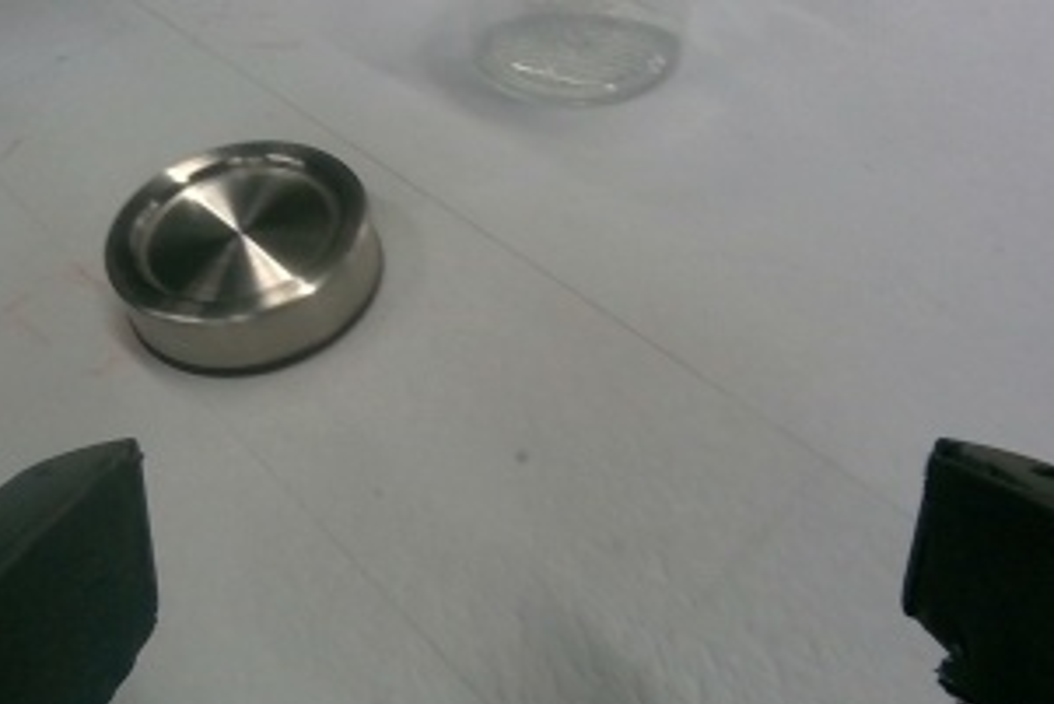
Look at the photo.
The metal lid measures 7 centimeters across.
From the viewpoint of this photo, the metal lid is 20 centimeters away.
